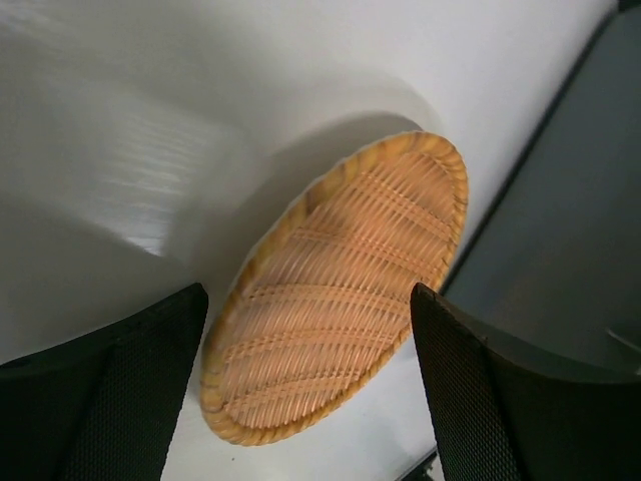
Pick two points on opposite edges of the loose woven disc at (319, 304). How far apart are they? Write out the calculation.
Actual size ≈ 16.0 cm
Opposite edges: (211, 428), (456, 149)
Size in the image = √((456 − 211)² + (428 − 149)²) = 371 px
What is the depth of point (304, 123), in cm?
13.9
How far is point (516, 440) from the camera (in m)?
0.068
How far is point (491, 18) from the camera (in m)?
0.184
